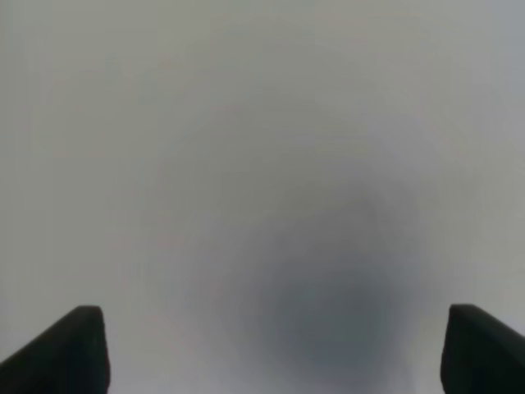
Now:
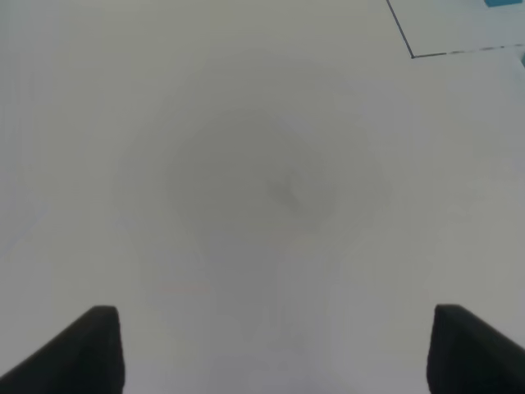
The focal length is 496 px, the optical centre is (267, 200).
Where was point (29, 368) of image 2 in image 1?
on the gripper
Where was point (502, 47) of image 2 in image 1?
out of view
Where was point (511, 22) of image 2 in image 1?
out of view
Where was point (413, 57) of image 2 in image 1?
out of view
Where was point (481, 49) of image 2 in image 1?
out of view
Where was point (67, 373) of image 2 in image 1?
on the gripper
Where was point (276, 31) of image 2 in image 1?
out of view
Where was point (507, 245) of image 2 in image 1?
out of view
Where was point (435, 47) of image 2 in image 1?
out of view
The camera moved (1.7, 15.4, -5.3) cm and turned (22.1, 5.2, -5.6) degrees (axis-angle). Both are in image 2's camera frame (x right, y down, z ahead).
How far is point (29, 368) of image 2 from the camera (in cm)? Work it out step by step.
Same point in image 1: it moves with the camera, so can't triangulate
Depth ≈ 8.9 cm
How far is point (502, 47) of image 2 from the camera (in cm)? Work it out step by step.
Same point in image 1: out of view, so can't triangulate
Depth ≈ 53.7 cm
